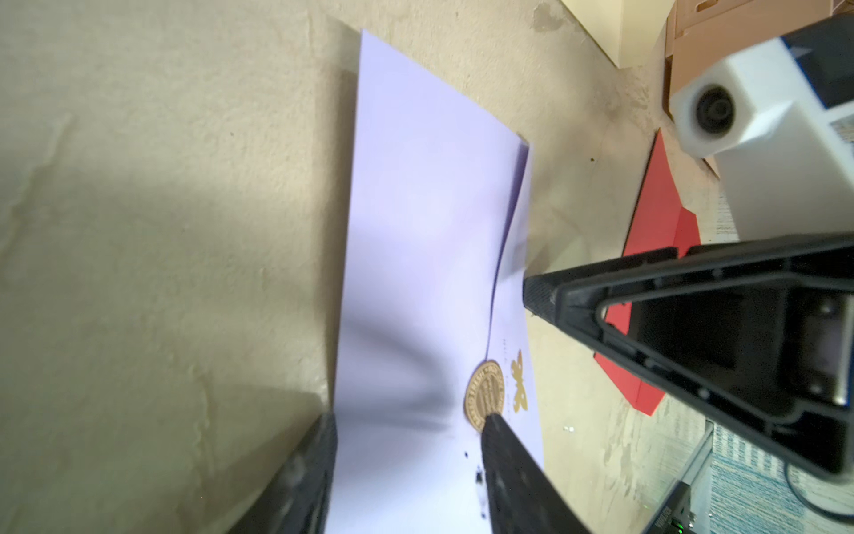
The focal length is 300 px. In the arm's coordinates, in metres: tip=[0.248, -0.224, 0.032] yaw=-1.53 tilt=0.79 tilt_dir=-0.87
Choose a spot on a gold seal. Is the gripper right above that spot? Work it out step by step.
Gold seal: pixel (485, 392)
Where the gripper would land: (382, 405)
Offset right in the picture: about 0.057 m
Offset up in the picture: about -0.011 m, ignoring height (the point only appears above the landing spot because of the viewpoint)
Picture right, in the arm's axes = (cos(yaw), sin(yaw)) = (cos(-1.53), sin(-1.53)) = (0.041, -0.999)
Picture up, in the arm's axes = (-sin(yaw), cos(yaw)) = (0.999, 0.041)
Move = offset right * picture right + offset up * picture up = 0.057 * (0.041, -0.999) + (-0.011) * (0.999, 0.041) = (-0.009, -0.057) m
New position = tip + move = (0.248, -0.224) + (-0.009, -0.057) = (0.239, -0.281) m
Length of the move = sqrt((-0.009)^2 + (-0.057)^2) = 0.058 m
Lined up (within 0.02 m)? 0.058 >= 0.02, so no
